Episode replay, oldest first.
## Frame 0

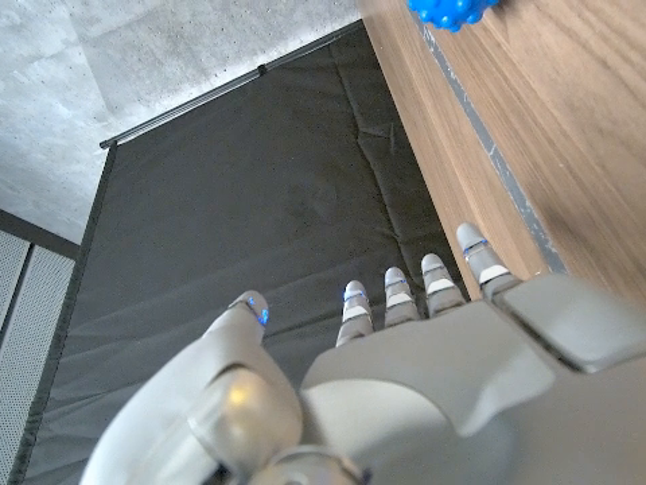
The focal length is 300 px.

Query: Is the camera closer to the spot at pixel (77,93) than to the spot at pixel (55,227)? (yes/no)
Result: yes
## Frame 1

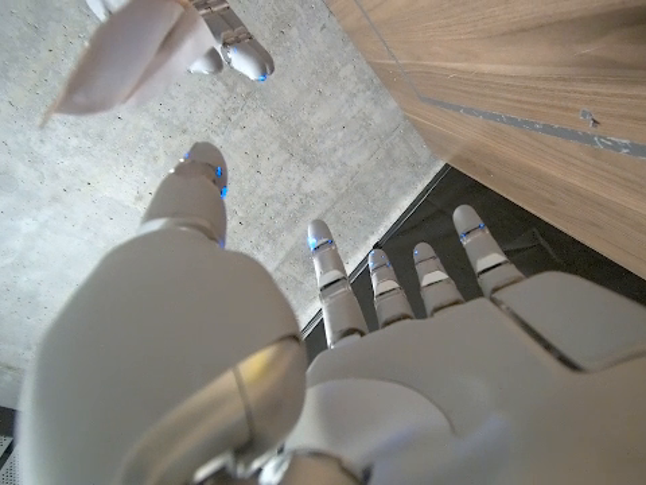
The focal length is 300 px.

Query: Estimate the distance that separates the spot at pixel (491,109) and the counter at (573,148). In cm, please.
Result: ~13 centimetres
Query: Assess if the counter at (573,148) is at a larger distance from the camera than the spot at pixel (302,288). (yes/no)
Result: no
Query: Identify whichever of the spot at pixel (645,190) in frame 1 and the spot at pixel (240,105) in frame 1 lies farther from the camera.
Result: the spot at pixel (240,105) in frame 1
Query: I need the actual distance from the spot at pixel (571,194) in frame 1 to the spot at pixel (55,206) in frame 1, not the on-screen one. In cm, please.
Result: ~116 centimetres
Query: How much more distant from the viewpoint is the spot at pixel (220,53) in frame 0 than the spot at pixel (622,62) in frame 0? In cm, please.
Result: ~85 centimetres
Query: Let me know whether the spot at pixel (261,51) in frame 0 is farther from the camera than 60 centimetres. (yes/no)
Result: yes
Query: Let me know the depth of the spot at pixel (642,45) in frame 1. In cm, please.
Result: ~18 centimetres
